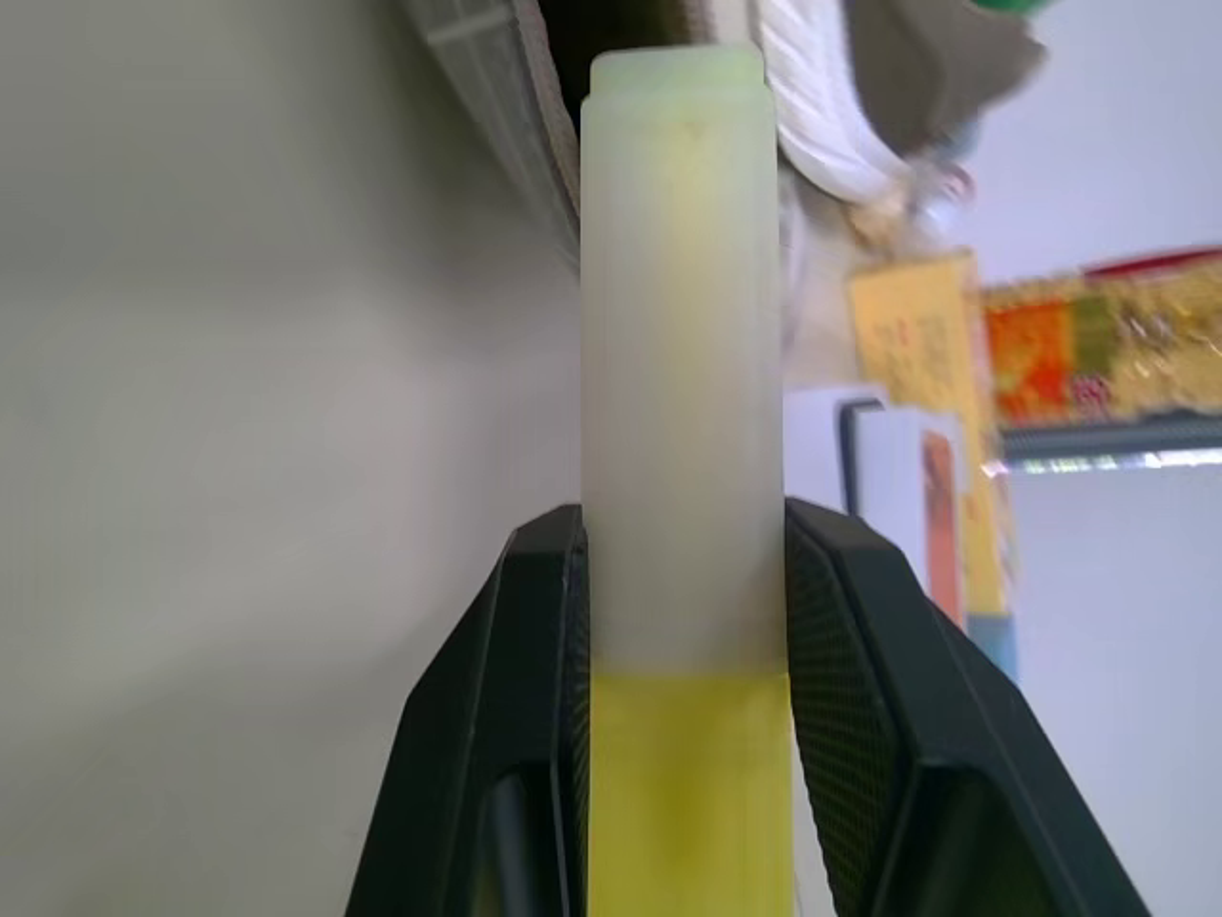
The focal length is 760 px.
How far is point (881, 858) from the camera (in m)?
0.060
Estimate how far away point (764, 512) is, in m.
0.089
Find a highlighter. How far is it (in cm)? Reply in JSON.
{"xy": [682, 344], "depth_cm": 9.0}
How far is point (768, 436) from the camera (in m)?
0.090
